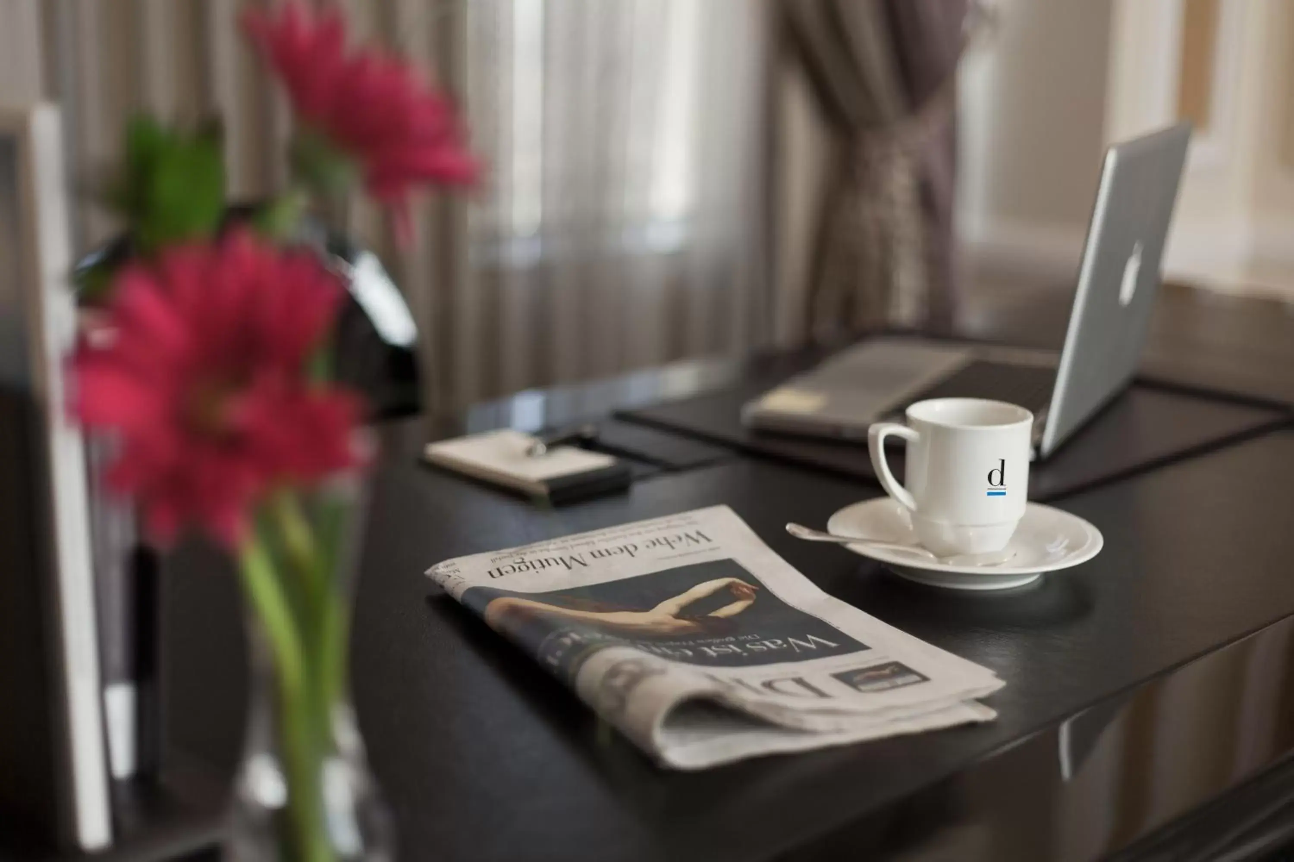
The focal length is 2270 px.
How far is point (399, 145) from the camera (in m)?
0.818
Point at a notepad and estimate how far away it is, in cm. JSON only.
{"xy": [529, 470], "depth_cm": 146.5}
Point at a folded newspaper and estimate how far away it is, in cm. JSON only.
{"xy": [711, 641], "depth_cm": 116.2}
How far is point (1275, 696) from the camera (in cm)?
114.1
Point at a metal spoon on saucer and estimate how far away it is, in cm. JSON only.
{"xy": [903, 548], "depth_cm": 129.0}
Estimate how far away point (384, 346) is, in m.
1.814
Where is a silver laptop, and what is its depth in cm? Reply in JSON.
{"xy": [1006, 367], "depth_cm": 168.2}
